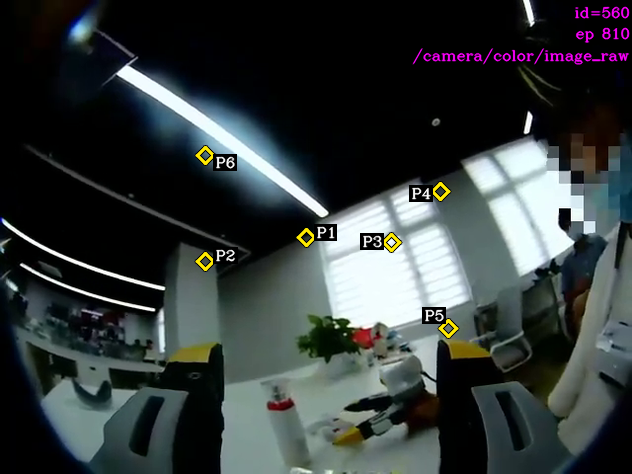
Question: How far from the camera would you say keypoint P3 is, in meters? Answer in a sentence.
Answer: In camera coordinates, keypoint P3 has a depth of 2.58 metres.

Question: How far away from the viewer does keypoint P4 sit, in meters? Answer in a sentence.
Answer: In this image, the depth of keypoint P4 is roughly 2.37 metres.

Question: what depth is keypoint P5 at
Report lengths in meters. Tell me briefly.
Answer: The camera is separated from keypoint P5 by 1.89 metres.

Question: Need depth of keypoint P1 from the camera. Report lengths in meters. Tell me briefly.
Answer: The depth at keypoint P1 is 3.22 metres.

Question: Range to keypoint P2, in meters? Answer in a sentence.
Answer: From where the picture was taken, keypoint P2 is about 3.20 metres away.

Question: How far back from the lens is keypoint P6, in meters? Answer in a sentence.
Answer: From where the picture was taken, keypoint P6 is about 1.97 metres away.

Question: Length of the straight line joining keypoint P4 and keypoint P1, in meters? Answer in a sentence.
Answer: The estimated distance from keypoint P1 to keypoint P4 is 2.08 metres.

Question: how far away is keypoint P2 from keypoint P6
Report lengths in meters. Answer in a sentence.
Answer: Keypoint P2 lies at a distance from keypoint P6 of about 1.92 metres.

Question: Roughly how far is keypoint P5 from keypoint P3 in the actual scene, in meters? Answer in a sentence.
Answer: Keypoint P5 and keypoint P3 sit about 1.28 metres from each other.

